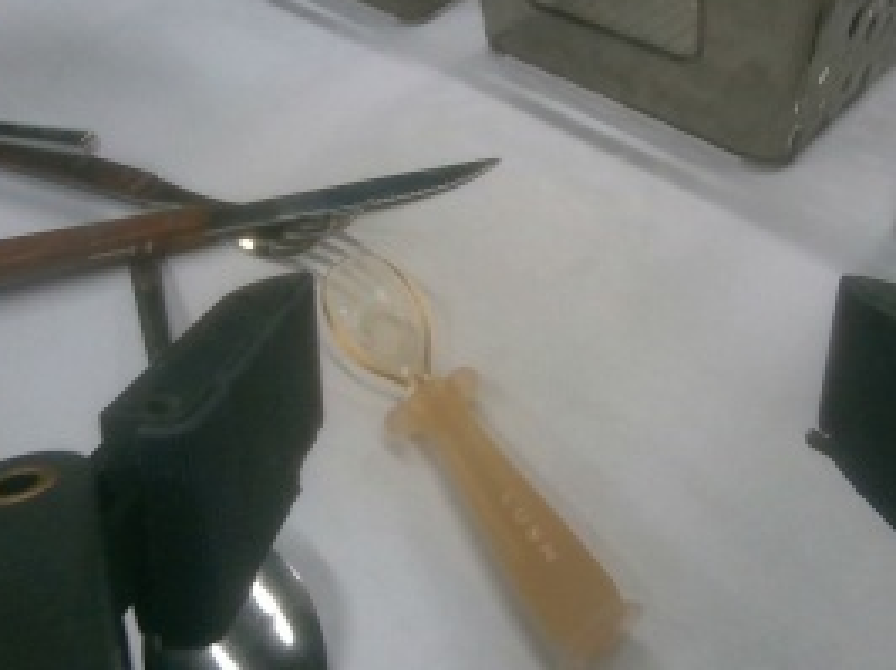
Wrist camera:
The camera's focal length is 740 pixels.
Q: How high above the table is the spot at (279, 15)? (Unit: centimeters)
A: approximately 0.0cm
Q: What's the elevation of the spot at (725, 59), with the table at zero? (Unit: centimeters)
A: approximately 3.8cm
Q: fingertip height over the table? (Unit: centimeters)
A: approximately 8.5cm
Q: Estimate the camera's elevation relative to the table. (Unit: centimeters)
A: approximately 17.2cm
